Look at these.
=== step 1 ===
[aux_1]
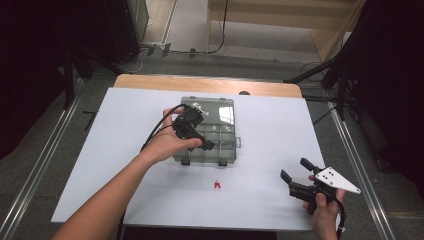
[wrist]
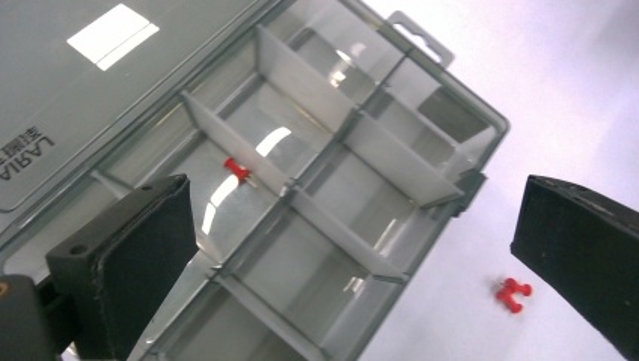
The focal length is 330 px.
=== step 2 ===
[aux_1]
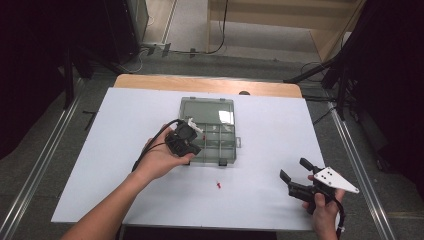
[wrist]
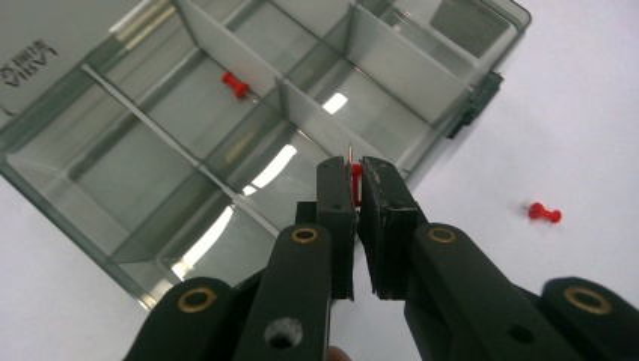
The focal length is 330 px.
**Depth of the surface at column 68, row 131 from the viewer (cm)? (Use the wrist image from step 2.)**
It's 16.4 centimeters away.

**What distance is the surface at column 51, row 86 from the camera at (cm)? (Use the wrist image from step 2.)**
Depth: 15.0 centimeters.

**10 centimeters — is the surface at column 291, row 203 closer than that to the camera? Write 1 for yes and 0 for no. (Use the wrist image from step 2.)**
0

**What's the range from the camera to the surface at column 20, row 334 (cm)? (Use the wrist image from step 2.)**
Its depth is about 14.7 centimeters.

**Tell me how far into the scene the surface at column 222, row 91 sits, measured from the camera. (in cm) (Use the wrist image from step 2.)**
Roughly 17.3 centimeters from the viewpoint.

